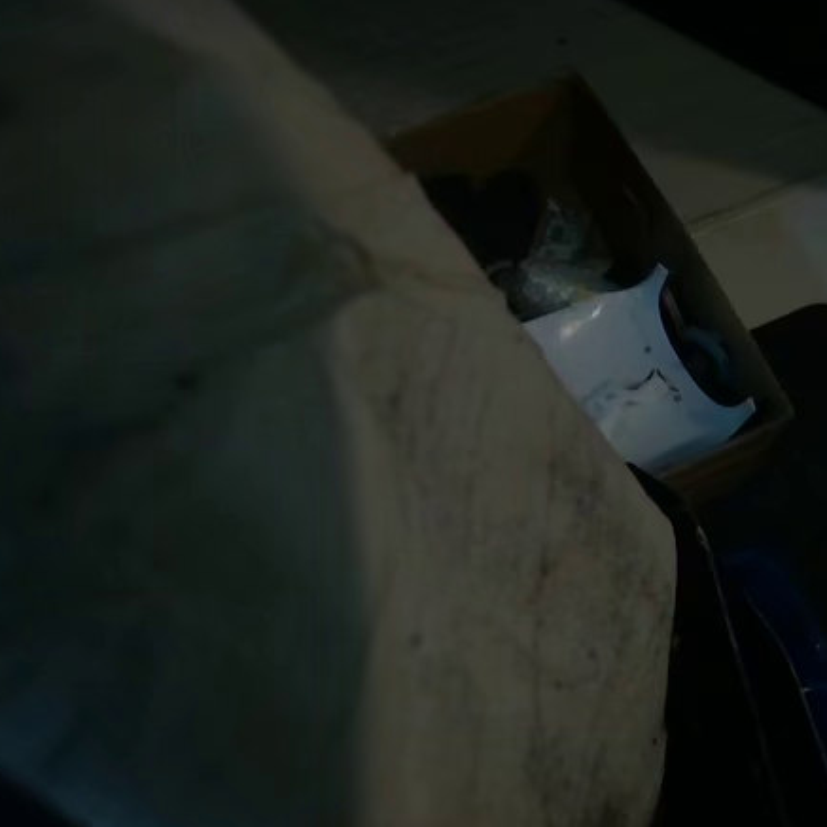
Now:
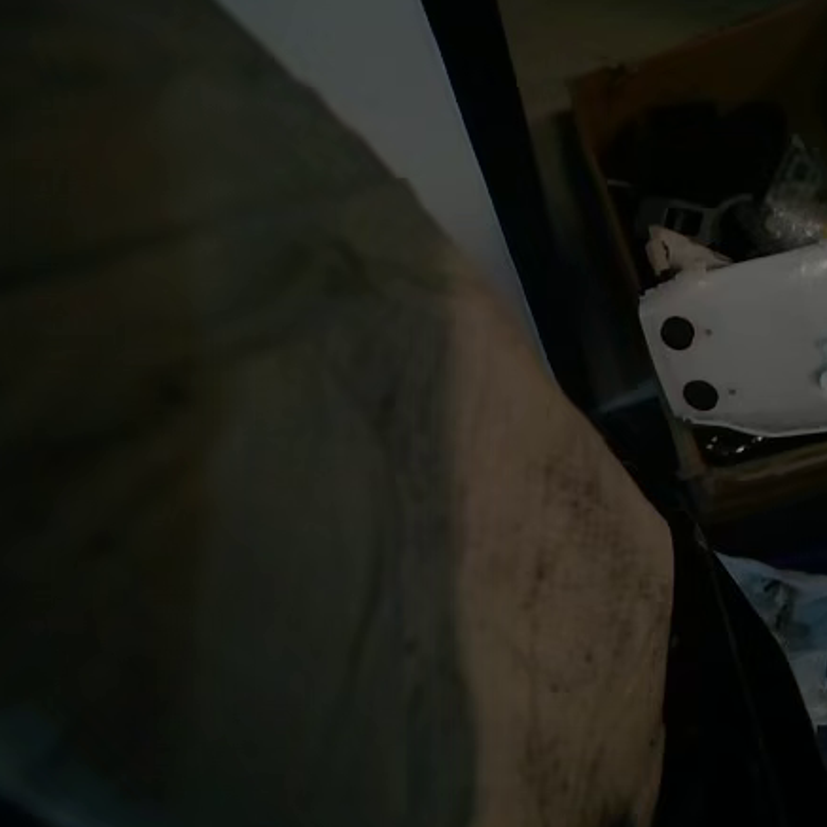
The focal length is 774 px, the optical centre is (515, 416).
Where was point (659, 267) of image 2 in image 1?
hidden
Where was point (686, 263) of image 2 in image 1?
hidden
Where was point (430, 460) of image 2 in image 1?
moved
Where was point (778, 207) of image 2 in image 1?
[533, 273]
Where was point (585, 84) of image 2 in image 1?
hidden
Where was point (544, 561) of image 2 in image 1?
moved
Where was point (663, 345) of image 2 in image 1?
hidden
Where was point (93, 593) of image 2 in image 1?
on the gripper
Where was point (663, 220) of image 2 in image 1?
hidden
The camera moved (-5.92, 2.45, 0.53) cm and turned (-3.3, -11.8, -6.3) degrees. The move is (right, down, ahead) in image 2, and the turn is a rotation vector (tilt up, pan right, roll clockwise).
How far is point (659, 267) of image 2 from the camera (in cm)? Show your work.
In image 1: hidden, so can't triangulate
Depth by eye ≈ 74.1 cm
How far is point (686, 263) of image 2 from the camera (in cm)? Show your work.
In image 1: hidden, so can't triangulate
Depth by eye ≈ 74.9 cm
